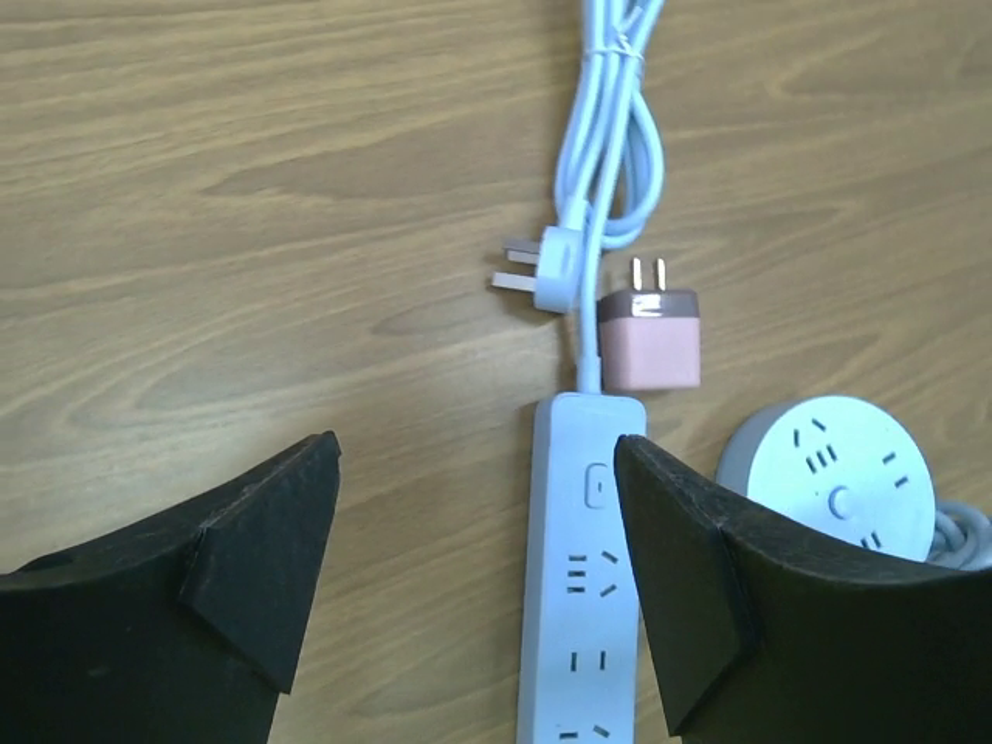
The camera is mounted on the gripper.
Turned upside down by a half turn, would the image show the pink plug adapter in its right half?
no

Nudging the pink plug adapter so it sits further from the image's vertical centre line means moving it which way, right or left?
right

